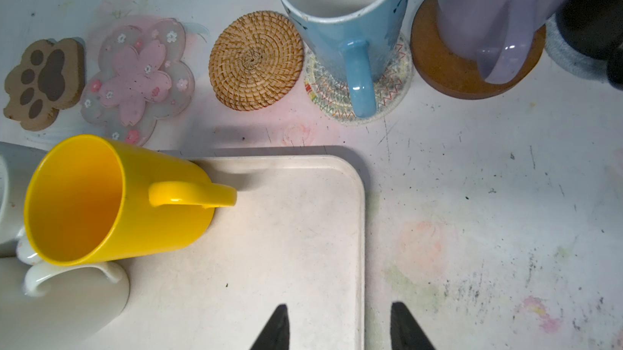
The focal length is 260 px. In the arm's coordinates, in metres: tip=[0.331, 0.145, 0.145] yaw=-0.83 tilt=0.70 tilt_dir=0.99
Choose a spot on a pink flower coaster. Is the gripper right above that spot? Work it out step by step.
Pink flower coaster: pixel (140, 83)
Spot straight below the gripper: (366, 267)
Gap right in the image ≈ -0.268 m
Gap up in the image ≈ 0.187 m
Image right, in the arm's axes = (cos(yaw), sin(yaw)) = (cos(-0.83), sin(-0.83)) = (0.675, -0.738)
Image up, in the arm's axes = (-sin(yaw), cos(yaw)) = (0.738, 0.675)
Move = gap right * image right + gap up * image up = -0.268 * (0.675, -0.738) + 0.187 * (0.738, 0.675) = (-0.043, 0.324) m
Goal = tip + move = (0.331, 0.145) + (-0.043, 0.324) = (0.288, 0.469) m
Length of the move = sqrt((-0.043)^2 + 0.324^2) = 0.327 m
Lined up (within 0.02 m)? 0.327 >= 0.02, so no
